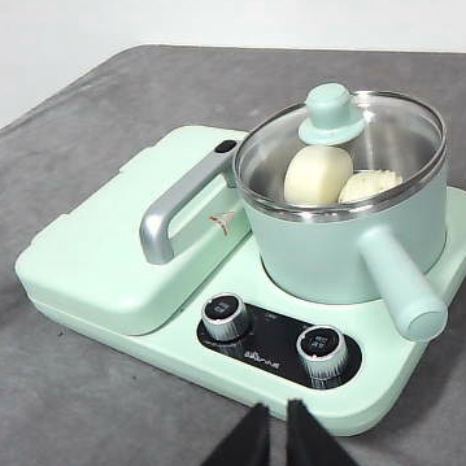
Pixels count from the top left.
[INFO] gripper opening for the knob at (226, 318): 3.2 cm
